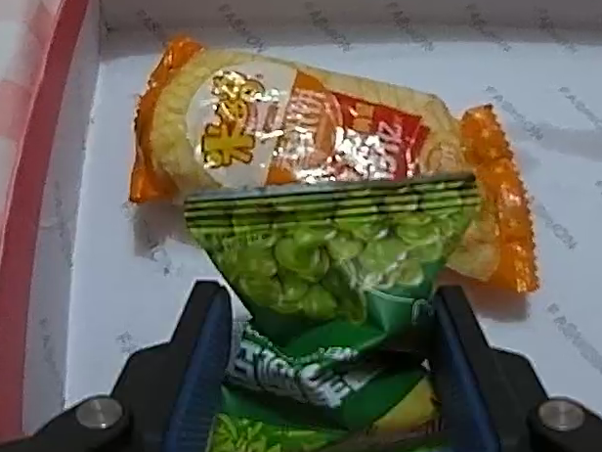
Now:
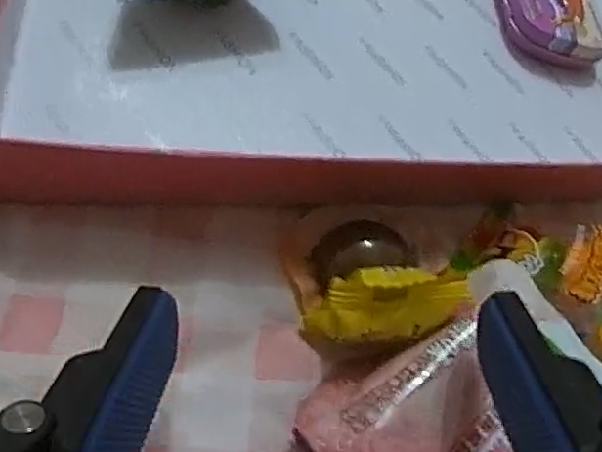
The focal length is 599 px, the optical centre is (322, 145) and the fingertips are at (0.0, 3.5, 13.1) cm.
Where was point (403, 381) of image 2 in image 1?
out of view
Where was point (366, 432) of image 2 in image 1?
out of view
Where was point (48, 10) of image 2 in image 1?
[103, 317]
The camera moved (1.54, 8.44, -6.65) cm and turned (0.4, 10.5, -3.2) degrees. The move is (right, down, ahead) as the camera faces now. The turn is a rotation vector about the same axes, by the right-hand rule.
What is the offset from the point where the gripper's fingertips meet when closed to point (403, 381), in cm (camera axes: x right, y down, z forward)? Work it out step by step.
In image 1: out of view, so can't triangulate
Depth ≈ 12.6 cm
Right of the camera ≈ 1.8 cm
Down from the camera ≈ 5.3 cm
From the fingertips = (right, down, depth) − fingertips = (1.8, 5.3, 12.6) − (0.0, 3.5, 13.1) = (1.8, 1.8, -0.5) cm
Between the fingers? maybe
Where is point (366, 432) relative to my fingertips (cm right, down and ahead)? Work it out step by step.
In image 1: out of view, so can't triangulate
Depth ≈ 11.8 cm
Right of the camera ≈ 1.0 cm
Down from the camera ≈ 6.2 cm
From the fingertips = (right, down, depth) − fingertips = (1.0, 6.2, 11.8) − (0.0, 3.5, 13.1) = (1.0, 2.7, -1.3) cm
Between the fingers? no
